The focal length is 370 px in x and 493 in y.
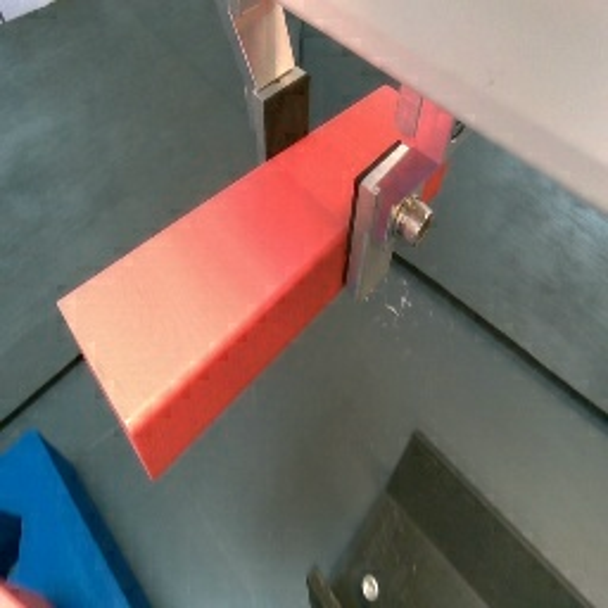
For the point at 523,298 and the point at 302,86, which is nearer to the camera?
the point at 302,86

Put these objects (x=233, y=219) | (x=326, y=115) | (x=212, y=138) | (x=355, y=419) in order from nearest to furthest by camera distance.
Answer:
(x=233, y=219)
(x=355, y=419)
(x=212, y=138)
(x=326, y=115)

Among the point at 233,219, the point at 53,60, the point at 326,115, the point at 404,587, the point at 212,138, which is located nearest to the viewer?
the point at 233,219

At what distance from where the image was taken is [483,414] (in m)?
0.292

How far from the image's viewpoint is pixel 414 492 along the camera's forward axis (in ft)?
0.822

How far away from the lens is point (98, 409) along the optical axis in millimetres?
314

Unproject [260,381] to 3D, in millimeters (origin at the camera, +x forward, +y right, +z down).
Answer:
(319, -31, 48)

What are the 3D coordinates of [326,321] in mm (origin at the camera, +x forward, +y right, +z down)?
(344, 27, 10)

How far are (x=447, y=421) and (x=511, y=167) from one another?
0.563 ft

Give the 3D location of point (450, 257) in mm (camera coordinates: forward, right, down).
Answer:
(340, 140, -34)

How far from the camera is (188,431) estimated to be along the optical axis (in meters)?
0.104

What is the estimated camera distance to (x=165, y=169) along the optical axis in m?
0.367

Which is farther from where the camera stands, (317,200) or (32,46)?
(32,46)

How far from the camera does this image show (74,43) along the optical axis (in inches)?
12.97

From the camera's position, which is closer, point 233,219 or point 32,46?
point 233,219

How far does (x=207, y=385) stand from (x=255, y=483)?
194 millimetres

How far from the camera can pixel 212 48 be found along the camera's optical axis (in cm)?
38.9

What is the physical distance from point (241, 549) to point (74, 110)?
313 millimetres

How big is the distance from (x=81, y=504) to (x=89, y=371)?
4.62 inches

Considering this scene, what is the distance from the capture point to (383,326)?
338mm

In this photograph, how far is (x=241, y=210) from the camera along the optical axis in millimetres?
127

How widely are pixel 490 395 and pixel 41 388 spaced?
380 millimetres

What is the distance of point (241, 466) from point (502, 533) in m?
0.177
